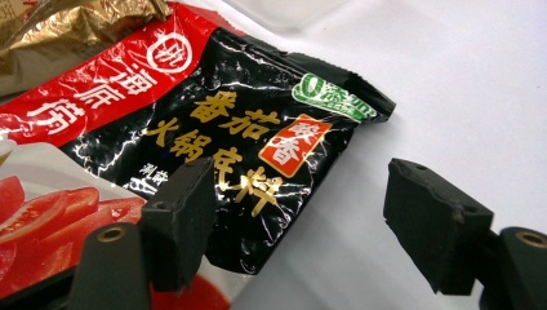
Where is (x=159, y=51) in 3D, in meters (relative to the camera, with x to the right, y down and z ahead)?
(-0.066, -0.060, 0.162)

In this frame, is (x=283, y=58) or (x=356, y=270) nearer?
(x=356, y=270)

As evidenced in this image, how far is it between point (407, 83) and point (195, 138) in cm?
13.7

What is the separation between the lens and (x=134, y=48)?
16.0cm

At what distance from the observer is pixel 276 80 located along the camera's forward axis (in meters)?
0.144

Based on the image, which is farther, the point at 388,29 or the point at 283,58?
the point at 388,29

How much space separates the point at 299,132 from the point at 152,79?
89mm

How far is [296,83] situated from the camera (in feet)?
0.458

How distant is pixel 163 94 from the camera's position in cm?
14.9

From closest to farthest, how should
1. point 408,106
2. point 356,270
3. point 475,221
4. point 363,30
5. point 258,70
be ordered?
point 475,221, point 356,270, point 258,70, point 408,106, point 363,30

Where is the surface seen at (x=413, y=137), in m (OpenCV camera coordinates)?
(0.079, -0.010, 0.157)

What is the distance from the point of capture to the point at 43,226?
10.0 centimetres

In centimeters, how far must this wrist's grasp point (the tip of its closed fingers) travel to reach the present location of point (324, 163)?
1.4

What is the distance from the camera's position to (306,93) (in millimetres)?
137

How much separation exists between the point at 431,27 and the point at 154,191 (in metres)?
0.221

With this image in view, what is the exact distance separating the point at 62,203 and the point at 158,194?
62 millimetres

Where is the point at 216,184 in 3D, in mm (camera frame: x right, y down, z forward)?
(-24, 12, 117)

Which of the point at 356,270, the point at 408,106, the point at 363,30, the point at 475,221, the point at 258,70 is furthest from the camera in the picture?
the point at 363,30

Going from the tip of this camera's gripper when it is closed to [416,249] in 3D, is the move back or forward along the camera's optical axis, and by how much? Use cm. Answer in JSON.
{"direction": "back", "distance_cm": 3.5}

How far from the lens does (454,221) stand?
0.063 meters

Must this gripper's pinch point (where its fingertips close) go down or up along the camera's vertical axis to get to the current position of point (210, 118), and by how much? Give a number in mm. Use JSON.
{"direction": "up", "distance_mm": 24}

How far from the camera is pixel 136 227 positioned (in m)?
0.064

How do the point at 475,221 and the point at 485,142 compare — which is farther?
the point at 485,142

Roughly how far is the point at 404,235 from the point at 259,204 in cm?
5.3

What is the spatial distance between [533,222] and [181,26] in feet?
0.683

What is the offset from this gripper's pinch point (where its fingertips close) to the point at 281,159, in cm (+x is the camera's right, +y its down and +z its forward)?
(-0.5, -0.5, 0.6)

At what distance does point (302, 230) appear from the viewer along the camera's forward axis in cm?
13.1
